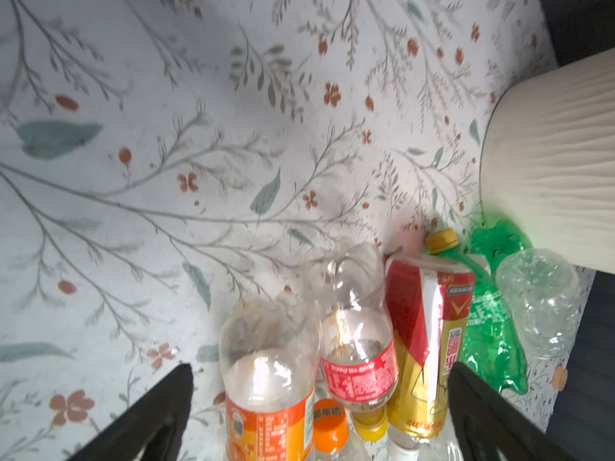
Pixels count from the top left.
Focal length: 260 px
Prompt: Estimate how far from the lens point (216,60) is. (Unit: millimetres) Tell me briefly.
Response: The depth is 163 mm.

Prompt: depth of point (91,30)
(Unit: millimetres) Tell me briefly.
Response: Its depth is about 135 mm.

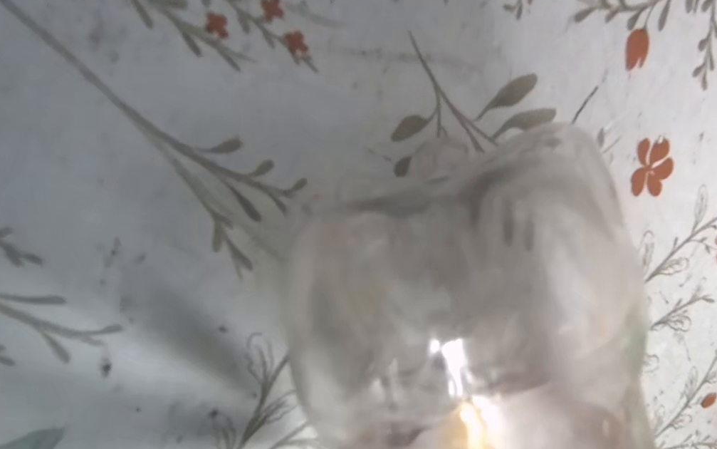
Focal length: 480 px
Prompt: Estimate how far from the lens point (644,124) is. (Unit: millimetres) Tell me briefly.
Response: The depth is 122 mm.

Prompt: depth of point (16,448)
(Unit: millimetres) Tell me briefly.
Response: Its depth is about 106 mm.

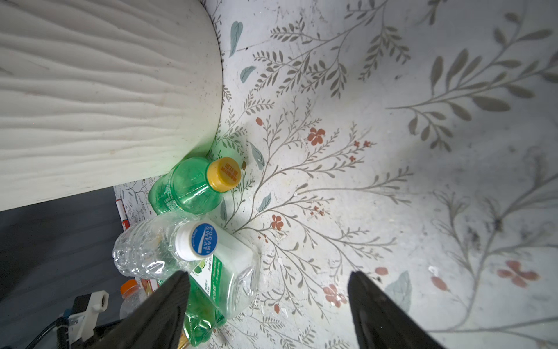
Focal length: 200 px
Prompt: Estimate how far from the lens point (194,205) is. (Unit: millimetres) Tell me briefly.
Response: The depth is 207 mm.

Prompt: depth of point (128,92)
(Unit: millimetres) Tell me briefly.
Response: Its depth is about 155 mm.

